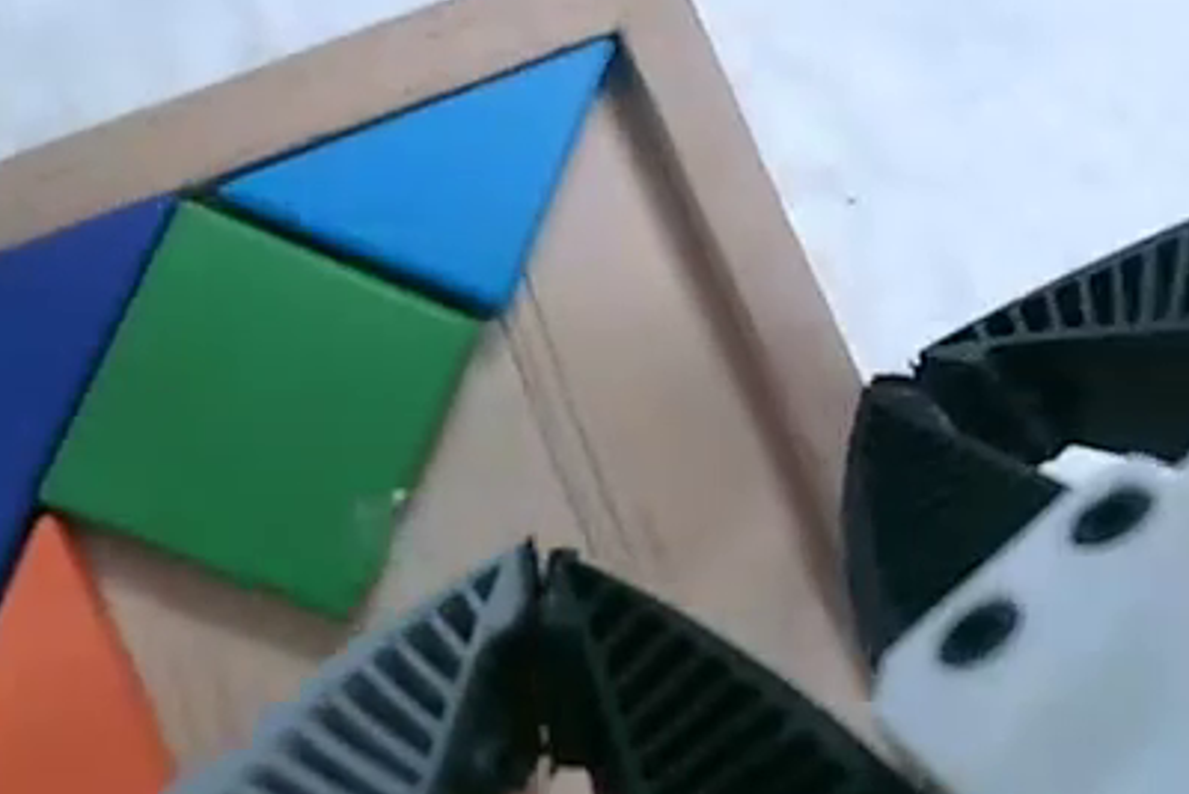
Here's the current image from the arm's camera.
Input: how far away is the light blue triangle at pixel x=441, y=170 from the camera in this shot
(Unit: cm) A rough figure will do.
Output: 16 centimetres
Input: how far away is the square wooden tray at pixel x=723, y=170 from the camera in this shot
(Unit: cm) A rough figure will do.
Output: 17 centimetres
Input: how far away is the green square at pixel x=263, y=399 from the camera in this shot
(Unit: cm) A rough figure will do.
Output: 15 centimetres
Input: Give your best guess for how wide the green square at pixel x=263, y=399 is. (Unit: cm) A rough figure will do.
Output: 4 centimetres
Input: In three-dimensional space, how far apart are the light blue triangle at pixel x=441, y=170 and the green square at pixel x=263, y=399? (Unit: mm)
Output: 34 millimetres
